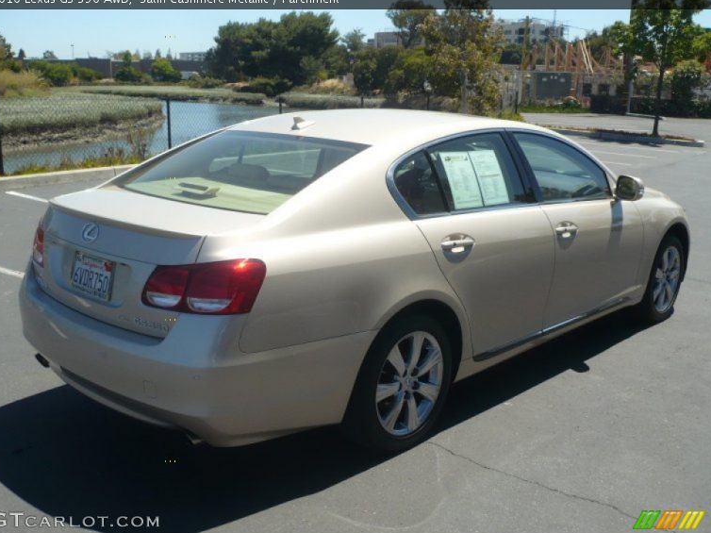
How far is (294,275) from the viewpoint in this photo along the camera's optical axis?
11.0 ft

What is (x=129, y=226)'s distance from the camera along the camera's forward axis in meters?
3.51

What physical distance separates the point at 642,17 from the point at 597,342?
23367 millimetres

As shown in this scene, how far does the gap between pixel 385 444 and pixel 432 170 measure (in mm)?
1461

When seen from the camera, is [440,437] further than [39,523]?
Yes

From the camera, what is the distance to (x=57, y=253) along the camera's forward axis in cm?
383

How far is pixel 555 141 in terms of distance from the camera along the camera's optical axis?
523 cm

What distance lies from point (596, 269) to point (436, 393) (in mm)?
1668

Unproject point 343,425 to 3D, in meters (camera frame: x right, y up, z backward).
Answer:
(-0.06, -0.76, -3.76)

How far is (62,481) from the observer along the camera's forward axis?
359 cm

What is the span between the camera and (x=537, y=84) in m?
52.0

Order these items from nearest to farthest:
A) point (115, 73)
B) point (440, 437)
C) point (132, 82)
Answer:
point (440, 437)
point (132, 82)
point (115, 73)

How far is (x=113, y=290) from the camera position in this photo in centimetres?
347

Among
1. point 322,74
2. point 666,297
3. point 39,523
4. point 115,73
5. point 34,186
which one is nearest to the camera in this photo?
point 39,523

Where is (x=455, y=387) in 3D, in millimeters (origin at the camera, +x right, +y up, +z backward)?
(632, -760, -4993)

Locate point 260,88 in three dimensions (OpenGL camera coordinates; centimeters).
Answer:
(-438, 824, -3673)

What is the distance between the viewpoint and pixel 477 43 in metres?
27.7

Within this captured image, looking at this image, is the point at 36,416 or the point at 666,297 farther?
the point at 666,297

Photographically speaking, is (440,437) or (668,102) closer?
(440,437)

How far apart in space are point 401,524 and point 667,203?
3855mm

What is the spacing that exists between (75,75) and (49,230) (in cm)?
5919

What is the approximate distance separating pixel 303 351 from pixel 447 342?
1024mm

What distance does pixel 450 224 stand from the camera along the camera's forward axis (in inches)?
163
